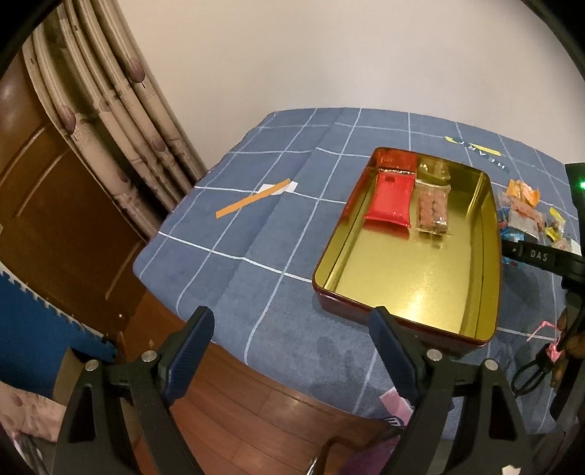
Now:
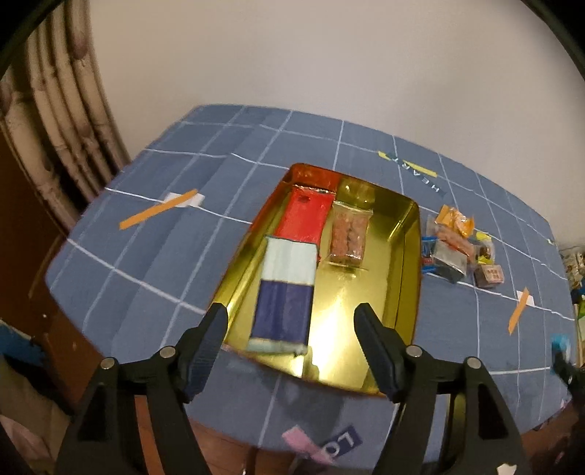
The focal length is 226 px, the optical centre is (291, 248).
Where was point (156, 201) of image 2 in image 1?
[250, 192]
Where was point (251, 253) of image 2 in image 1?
[348, 227]
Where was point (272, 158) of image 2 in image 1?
[352, 150]
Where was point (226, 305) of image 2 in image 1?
[328, 273]
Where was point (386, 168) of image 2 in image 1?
[455, 150]
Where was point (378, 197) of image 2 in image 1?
[453, 175]
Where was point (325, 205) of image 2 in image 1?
[409, 183]
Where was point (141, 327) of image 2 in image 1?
[242, 298]
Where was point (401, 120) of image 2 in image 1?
[459, 105]
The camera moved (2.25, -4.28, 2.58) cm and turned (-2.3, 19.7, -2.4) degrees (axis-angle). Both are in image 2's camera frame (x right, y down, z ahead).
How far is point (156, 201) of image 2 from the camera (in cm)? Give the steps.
Same point in image 1: (250, 192)
Lens distortion: too large to triangulate
Depth ≈ 30.2 cm
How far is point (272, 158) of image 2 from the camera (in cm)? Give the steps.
Same point in image 1: (352, 150)
Lens distortion: too large to triangulate
Depth ≈ 36.5 cm
